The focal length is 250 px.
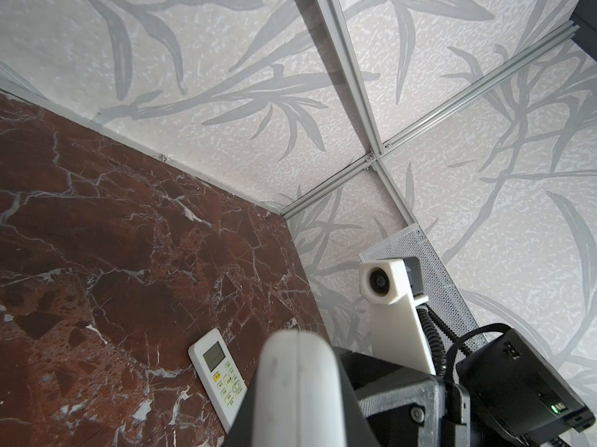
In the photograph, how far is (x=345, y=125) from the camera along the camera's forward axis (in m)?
0.68

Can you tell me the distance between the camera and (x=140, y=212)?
0.39m

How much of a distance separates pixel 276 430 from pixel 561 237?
0.85 metres

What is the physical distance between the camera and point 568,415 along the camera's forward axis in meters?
0.17

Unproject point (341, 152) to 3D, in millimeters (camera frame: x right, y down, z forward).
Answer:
(137, -207, 785)

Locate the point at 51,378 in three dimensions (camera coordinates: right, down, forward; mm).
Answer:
(-219, 129, 227)

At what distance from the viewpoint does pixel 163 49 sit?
376 millimetres

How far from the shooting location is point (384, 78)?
0.59 metres

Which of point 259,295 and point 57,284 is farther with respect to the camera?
point 259,295

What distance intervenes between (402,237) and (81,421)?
0.66 metres

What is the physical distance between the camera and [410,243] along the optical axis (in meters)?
0.69

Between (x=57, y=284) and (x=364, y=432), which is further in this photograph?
(x=57, y=284)

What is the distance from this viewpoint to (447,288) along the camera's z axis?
66.2 centimetres

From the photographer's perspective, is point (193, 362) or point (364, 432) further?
point (193, 362)

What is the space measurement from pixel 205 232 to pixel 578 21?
1.06 metres

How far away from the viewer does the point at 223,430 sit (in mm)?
61

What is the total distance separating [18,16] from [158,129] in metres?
0.20
